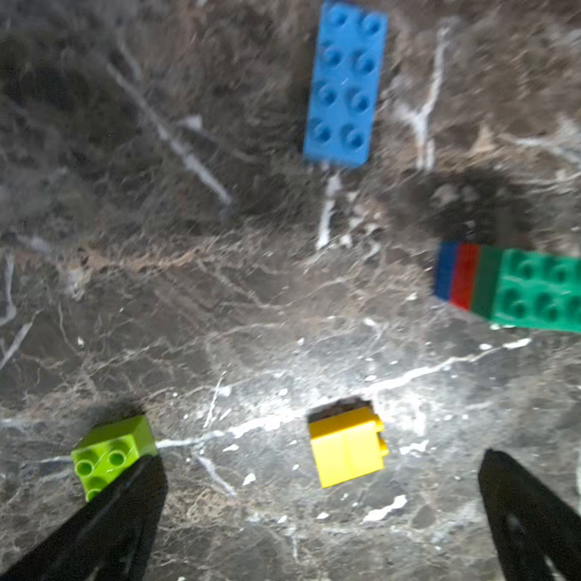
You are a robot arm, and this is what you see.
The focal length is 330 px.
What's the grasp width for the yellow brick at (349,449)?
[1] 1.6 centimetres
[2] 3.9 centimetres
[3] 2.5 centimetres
2
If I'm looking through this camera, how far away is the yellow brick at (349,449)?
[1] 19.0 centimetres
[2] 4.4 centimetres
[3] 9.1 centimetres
1
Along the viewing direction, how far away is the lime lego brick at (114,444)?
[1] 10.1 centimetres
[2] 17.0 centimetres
2
